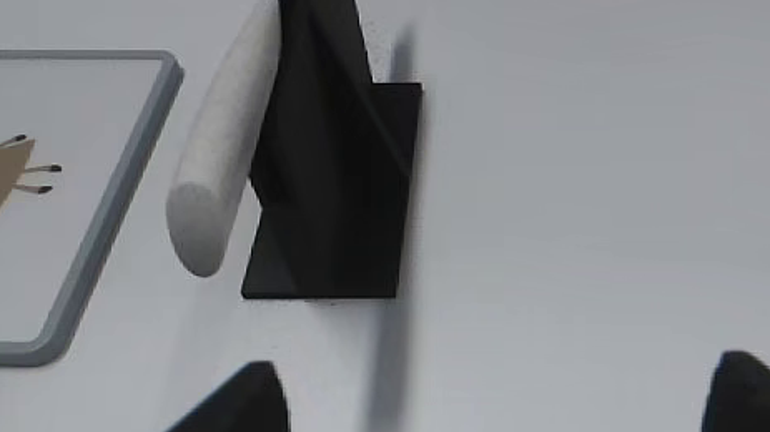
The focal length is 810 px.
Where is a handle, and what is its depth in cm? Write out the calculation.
Pixel: (223, 152)
Endpoints: (193, 123), (257, 141)
Apparent span = sqrt((257 - 193)^2 + (141 - 123)^2) = 66 px
Actual span: about 2.3 cm
Depth = focal length * actual span / apparent span = 810 * 2.3 / 66 = 28.2 cm
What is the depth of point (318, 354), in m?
0.391
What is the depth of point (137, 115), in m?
0.485
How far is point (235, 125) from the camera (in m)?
0.283
